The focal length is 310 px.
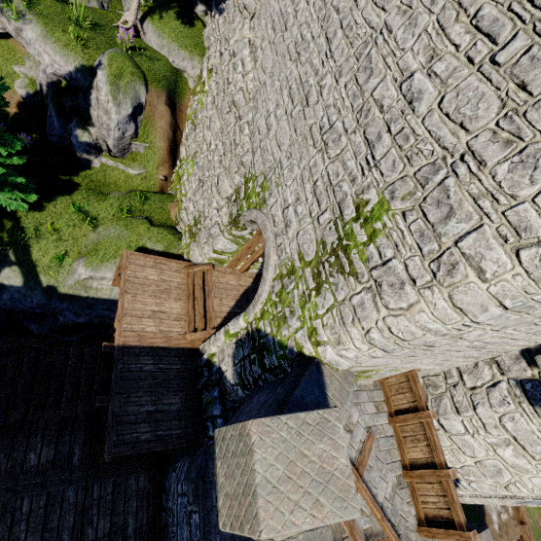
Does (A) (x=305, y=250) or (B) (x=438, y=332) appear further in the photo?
(A) (x=305, y=250)

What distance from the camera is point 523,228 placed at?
3.48m

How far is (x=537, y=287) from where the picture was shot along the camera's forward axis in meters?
3.58

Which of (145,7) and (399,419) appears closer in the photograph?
(399,419)

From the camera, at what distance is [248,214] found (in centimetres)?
920

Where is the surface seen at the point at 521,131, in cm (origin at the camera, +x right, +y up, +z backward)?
(299, 165, -371)

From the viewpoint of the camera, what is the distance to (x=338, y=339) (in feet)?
18.5

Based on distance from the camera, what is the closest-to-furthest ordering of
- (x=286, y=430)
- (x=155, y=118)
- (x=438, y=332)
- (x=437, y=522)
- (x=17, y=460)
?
(x=286, y=430) → (x=438, y=332) → (x=437, y=522) → (x=17, y=460) → (x=155, y=118)

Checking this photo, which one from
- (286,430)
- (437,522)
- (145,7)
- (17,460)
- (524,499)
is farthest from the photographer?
(145,7)

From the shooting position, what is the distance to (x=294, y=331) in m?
6.63

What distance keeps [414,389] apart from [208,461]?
5.00 m

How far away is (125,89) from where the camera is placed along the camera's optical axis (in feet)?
36.7

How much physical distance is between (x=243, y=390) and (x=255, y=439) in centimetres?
427

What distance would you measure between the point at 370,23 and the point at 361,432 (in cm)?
872

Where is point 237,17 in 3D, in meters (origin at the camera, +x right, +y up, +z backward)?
(-1.20, 9.43, -12.23)

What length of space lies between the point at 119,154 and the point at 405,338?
12.0m

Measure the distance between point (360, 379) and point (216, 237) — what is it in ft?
20.9

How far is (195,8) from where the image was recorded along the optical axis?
14354 mm

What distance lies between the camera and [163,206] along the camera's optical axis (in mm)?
12833

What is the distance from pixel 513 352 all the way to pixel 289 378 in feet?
18.1

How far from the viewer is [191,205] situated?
12230 millimetres

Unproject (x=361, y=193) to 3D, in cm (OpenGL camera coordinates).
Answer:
(167, 140, -572)
